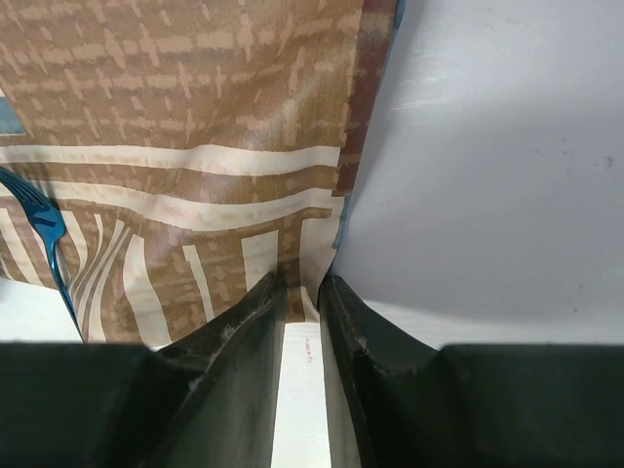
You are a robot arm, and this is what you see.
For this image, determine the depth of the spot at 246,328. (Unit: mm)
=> 90 millimeters
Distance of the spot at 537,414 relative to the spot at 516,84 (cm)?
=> 8.4 centimeters
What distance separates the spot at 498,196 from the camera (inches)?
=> 4.2 inches
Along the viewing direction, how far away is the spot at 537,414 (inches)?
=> 1.2 inches
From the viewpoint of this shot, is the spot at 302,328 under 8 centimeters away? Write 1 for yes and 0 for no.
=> 0
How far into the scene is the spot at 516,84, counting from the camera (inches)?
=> 3.6 inches
